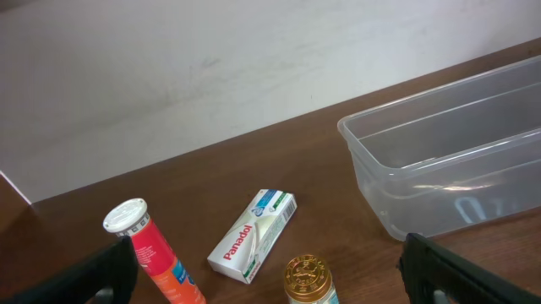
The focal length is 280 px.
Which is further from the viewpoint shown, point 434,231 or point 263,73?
point 263,73

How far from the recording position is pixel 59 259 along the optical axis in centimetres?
41.8

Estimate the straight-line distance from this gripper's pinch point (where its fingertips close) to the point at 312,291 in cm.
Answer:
13.3

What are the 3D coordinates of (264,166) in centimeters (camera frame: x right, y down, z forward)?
(-1.3, 2.5, 48.1)

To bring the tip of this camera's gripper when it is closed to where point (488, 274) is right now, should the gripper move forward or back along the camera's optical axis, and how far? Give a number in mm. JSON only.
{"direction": "back", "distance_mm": 30}

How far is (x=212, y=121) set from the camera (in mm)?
603

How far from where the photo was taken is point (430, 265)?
0.257 ft

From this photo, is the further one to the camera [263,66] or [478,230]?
[263,66]

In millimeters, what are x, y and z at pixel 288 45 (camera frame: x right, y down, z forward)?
(34, -217, 555)

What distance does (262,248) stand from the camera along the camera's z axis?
0.300 metres

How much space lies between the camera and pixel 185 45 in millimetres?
528

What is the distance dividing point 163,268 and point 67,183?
0.553 meters

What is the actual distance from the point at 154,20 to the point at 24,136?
366 mm

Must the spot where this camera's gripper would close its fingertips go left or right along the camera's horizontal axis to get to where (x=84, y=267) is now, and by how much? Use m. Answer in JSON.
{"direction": "left", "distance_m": 0.048}

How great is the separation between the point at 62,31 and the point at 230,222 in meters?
0.464

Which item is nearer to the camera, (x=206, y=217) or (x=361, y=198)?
(x=361, y=198)

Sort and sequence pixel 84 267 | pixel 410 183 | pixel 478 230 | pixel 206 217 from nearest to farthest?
pixel 84 267
pixel 410 183
pixel 478 230
pixel 206 217

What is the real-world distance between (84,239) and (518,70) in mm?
657

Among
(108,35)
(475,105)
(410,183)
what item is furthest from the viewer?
(108,35)

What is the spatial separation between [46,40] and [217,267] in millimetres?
518

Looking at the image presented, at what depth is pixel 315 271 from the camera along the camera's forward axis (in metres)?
0.214

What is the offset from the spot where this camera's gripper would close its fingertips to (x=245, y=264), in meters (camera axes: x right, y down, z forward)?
(-0.026, 0.082, 0.185)

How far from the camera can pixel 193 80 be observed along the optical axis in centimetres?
55.9

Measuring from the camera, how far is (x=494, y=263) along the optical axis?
9.24 inches

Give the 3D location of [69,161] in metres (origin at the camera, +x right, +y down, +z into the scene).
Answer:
(-0.444, 0.021, 0.597)

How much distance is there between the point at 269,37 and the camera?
0.543 metres
